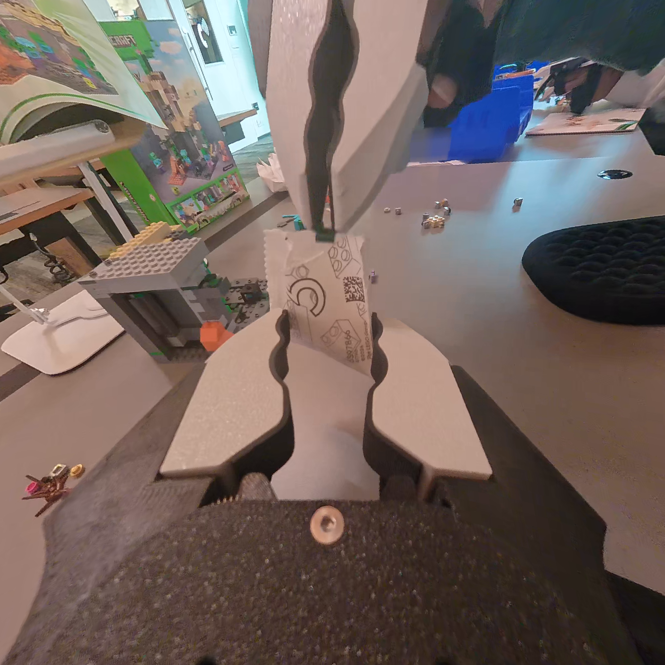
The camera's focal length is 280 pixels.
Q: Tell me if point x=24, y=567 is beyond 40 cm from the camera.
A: no
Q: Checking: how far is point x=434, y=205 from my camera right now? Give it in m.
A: approx. 0.412 m
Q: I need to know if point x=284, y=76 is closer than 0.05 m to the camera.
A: no
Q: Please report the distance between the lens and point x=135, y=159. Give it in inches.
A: approx. 16.4 in
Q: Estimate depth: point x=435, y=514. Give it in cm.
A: approx. 5.1 cm
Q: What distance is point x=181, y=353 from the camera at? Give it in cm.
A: approx. 27.1 cm
